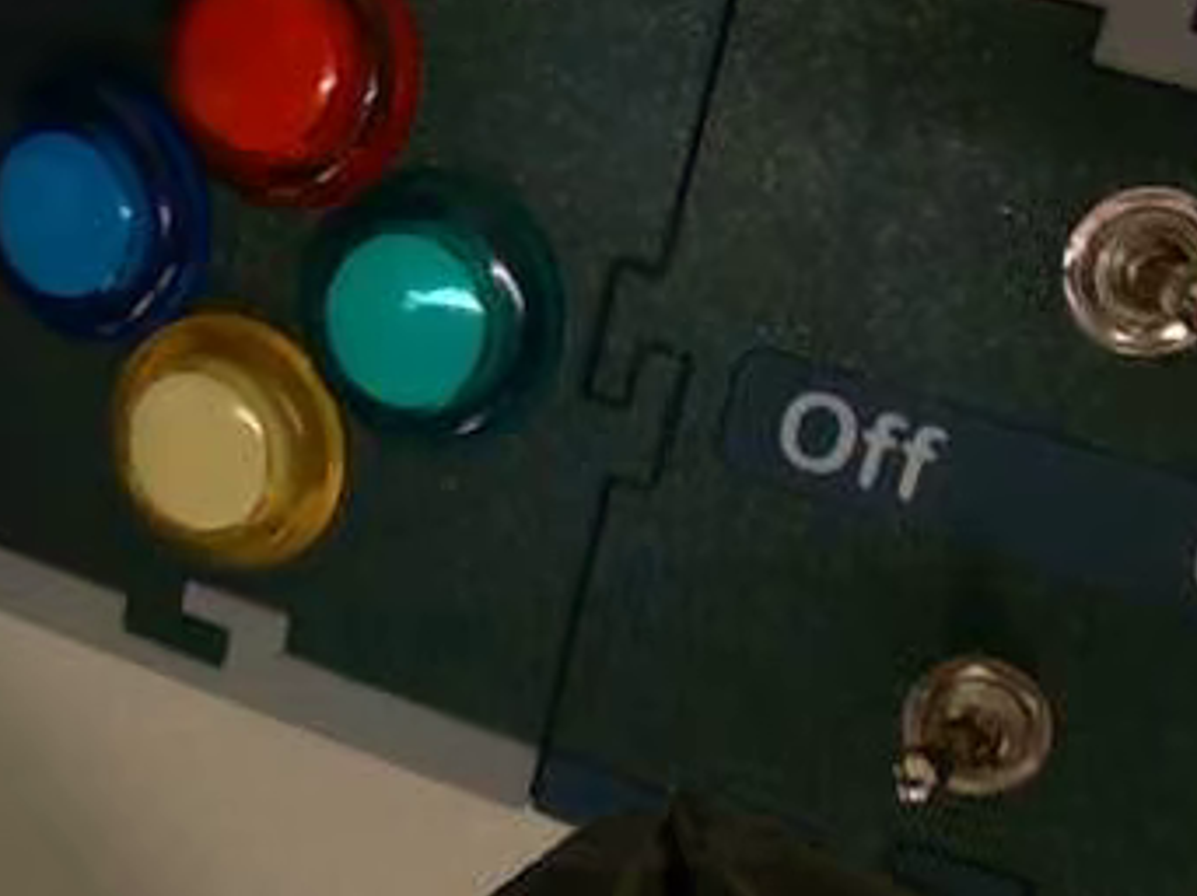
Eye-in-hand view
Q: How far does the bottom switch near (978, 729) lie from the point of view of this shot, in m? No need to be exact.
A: 0.17 m.
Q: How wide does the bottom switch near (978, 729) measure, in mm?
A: 17 mm.
